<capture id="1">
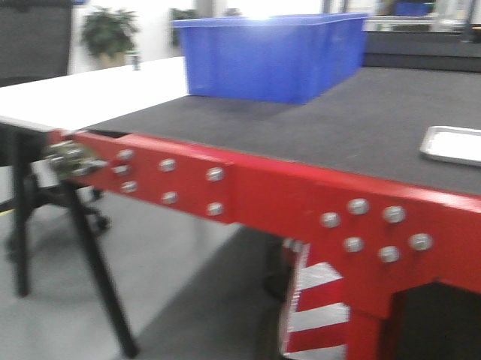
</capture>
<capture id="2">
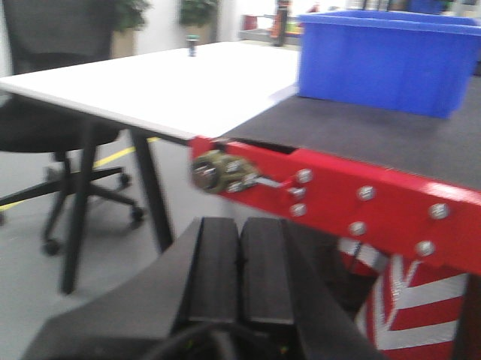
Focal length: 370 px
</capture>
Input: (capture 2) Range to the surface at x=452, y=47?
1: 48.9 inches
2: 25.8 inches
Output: 2
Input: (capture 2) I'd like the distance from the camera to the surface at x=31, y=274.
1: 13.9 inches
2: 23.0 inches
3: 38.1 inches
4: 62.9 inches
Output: 4
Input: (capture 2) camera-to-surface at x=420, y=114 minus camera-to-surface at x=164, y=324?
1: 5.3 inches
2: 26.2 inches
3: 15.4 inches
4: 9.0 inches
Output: 2
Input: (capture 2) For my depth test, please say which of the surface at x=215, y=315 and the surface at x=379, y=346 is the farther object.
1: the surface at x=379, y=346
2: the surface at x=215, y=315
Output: 1
